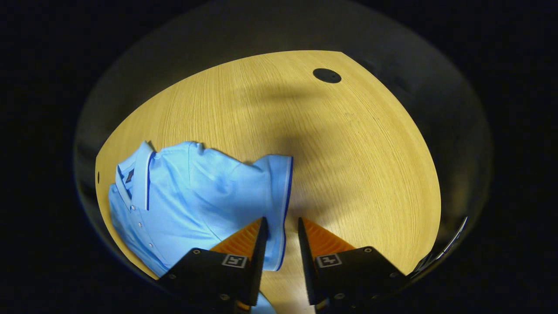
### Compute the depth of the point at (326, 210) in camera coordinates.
~13 centimeters

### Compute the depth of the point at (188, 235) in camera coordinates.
~12 centimeters

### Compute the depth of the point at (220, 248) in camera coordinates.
~7 centimeters

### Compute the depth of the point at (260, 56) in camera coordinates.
~22 centimeters

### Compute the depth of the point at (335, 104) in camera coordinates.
~17 centimeters

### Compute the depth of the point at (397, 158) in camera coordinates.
~14 centimeters

